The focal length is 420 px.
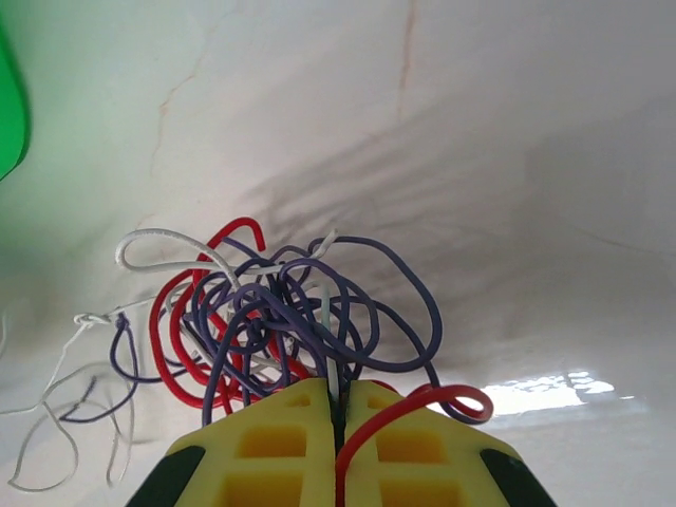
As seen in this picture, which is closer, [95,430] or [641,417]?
[641,417]

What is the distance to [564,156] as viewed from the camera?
0.345ft

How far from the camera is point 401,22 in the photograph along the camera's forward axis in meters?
0.118

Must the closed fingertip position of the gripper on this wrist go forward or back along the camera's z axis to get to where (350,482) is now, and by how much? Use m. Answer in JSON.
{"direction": "back", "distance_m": 0.037}

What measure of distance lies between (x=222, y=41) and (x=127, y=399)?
0.607ft

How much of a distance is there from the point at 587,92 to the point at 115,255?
19.5 cm

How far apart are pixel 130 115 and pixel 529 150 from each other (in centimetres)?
16.1

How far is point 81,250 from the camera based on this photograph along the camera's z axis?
21.7cm

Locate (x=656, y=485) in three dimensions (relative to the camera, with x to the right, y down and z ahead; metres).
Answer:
(0.084, 0.061, 0.109)

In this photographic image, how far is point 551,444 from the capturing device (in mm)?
120

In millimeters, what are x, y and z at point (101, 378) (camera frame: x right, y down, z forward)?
(-131, 70, 230)

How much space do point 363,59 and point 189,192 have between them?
0.089 meters

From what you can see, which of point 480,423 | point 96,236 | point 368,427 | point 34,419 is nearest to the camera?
point 368,427

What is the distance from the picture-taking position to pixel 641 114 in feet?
0.315

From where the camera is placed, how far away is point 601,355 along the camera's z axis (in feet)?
0.358

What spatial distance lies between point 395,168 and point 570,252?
2.13 inches

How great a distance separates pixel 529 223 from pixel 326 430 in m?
0.079

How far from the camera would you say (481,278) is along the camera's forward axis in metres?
0.121

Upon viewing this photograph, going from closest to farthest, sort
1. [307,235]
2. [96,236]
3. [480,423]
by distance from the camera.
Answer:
[480,423] < [307,235] < [96,236]

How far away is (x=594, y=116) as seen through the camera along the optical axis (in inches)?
3.96

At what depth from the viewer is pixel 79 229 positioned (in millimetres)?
214

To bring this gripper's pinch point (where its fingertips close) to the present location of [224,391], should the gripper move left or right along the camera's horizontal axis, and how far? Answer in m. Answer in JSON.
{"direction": "left", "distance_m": 0.035}

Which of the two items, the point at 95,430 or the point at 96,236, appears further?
the point at 95,430

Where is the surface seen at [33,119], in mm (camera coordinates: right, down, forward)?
(-159, -70, 216)

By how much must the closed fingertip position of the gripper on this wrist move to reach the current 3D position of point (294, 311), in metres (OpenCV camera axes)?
(-0.012, -0.019, 0.009)

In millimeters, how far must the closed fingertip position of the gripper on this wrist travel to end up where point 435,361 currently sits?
49

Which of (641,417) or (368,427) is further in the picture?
(641,417)
